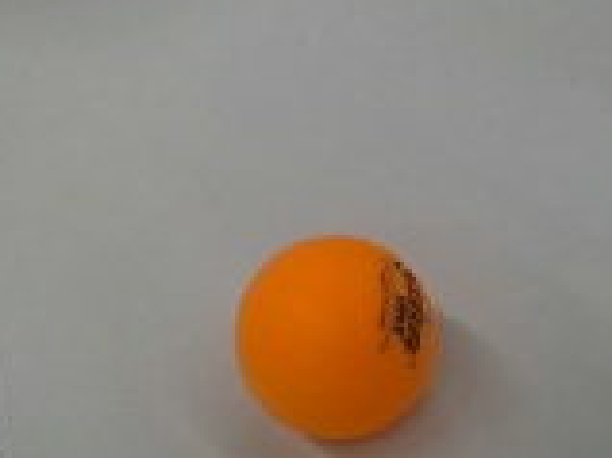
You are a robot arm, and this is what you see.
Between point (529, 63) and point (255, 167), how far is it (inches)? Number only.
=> 3.4
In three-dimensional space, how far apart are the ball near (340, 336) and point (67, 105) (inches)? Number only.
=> 5.6
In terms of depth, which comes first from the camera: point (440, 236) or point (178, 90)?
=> point (440, 236)
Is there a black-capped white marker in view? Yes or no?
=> no
